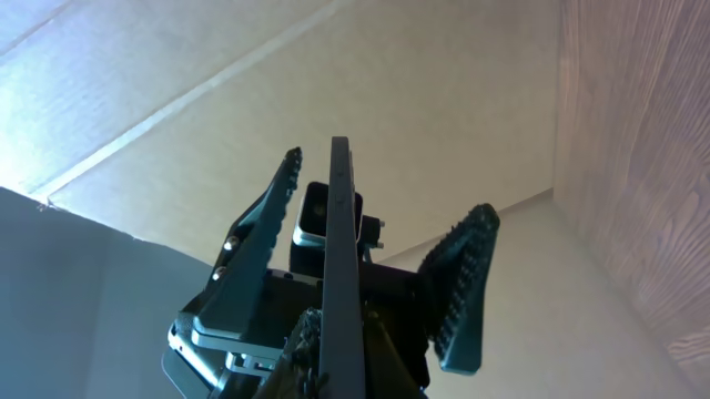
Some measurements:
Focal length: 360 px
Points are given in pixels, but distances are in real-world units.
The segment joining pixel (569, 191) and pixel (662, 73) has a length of 0.47 m.
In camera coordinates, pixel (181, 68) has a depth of 0.42 m.
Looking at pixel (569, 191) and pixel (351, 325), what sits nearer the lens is pixel (351, 325).
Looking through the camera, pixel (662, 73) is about 0.36 m away.
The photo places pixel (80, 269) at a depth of 2.08 m.
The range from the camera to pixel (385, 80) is 0.51 m.
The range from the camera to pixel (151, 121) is 0.46 m.
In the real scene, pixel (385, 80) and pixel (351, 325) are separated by 0.47 m, point to point.
